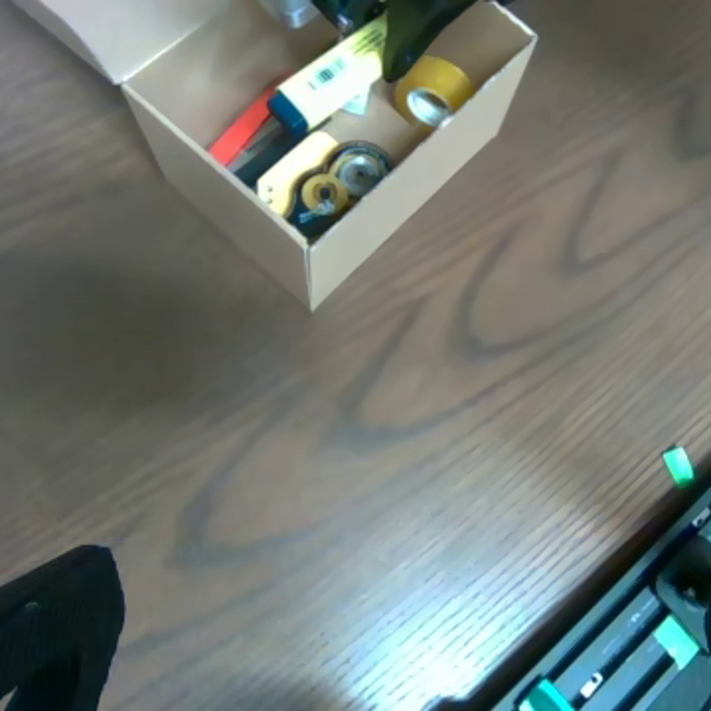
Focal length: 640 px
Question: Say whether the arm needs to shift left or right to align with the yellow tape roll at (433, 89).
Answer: right

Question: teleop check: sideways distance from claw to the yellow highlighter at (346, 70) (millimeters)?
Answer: 31 to the left

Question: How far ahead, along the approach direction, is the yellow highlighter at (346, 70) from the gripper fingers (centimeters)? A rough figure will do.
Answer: 27

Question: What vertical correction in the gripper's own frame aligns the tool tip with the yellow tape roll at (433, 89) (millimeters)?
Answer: 45 up

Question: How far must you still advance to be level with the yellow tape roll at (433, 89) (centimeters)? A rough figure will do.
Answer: 37

